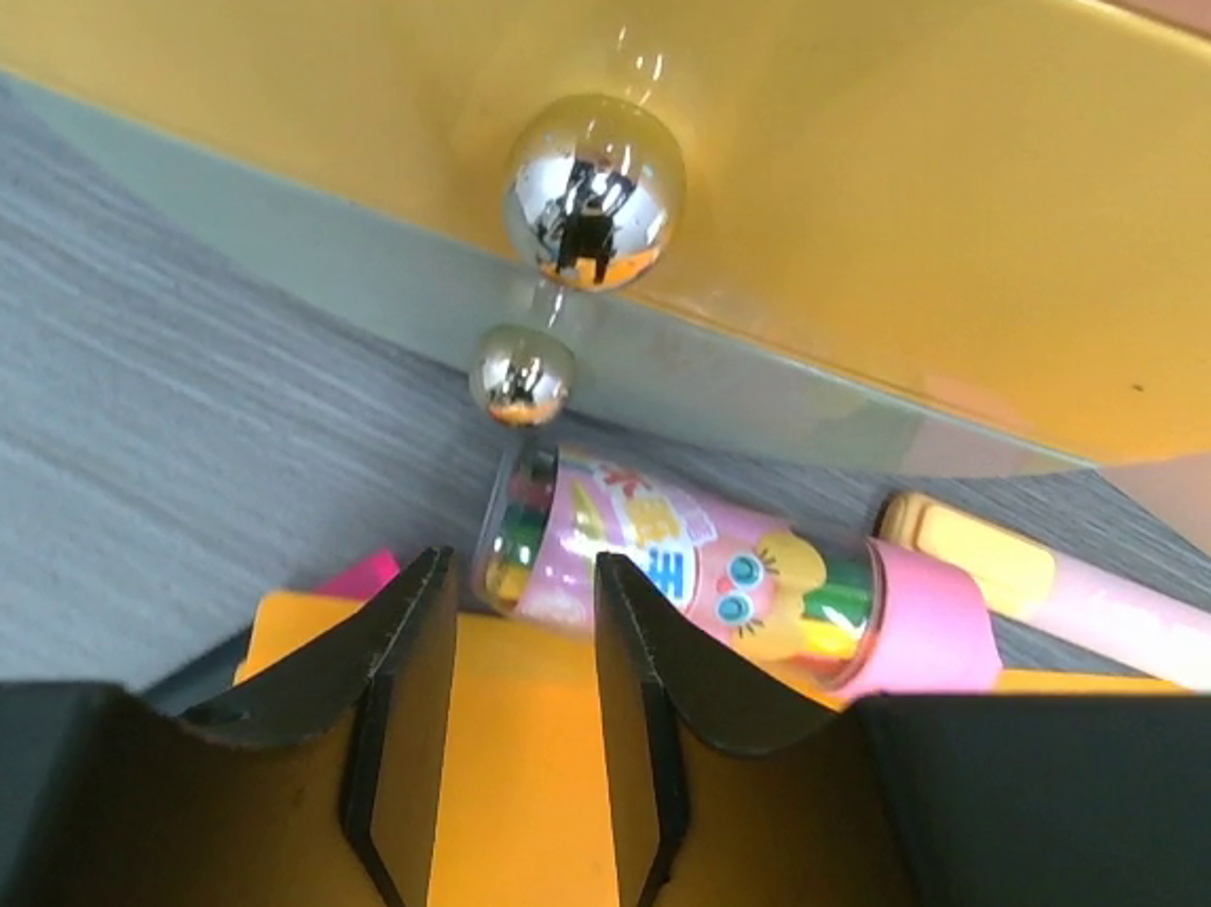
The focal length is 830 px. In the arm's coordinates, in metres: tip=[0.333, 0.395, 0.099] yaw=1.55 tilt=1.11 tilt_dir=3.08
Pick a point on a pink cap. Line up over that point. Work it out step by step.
Pink cap: pixel (937, 637)
Going straight down, the gripper lands at: (513, 590)
Error right in the picture ≈ 0.101 m
Error up in the picture ≈ -0.008 m
Picture right, in the arm's axes = (cos(yaw), sin(yaw)) = (cos(1.55), sin(1.55)) = (0.021, 1.000)
Picture up, in the arm's axes = (-sin(yaw), cos(yaw)) = (-1.000, 0.021)
Move = error right · picture right + error up · picture up = 0.101 · (0.021, 1.000) + (-0.008) · (-1.000, 0.021) = (0.010, 0.101) m
Goal = tip + move = (0.333, 0.395) + (0.010, 0.101) = (0.343, 0.496) m
Length of the move = √(0.010² + 0.101²) = 0.101 m
Lined up before moving (within 0.02 m)? 0.101 ≥ 0.02, so no
